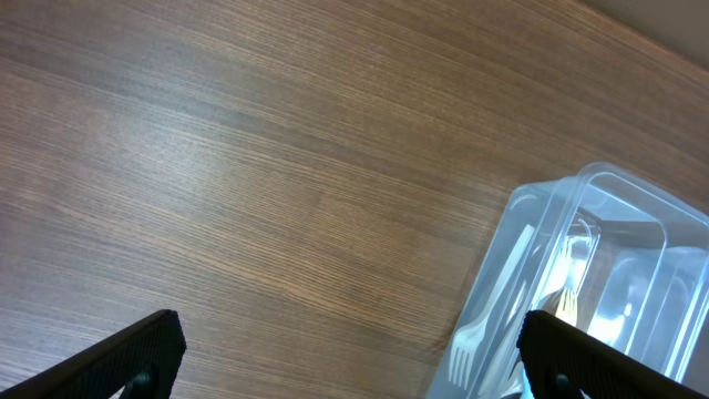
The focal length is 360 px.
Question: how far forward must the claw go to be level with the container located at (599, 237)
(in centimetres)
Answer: 24.4

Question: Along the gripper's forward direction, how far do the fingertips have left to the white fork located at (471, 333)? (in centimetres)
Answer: 18.7

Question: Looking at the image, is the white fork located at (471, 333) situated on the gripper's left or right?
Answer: right

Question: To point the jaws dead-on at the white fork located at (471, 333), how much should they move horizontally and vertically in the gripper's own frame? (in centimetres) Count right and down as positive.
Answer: (11.3, 19.8)

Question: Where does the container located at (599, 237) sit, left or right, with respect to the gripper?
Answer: right

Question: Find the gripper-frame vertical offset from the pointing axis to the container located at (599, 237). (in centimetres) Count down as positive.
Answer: 12.5

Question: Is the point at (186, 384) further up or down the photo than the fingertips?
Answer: down

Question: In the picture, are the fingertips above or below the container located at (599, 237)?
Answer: below

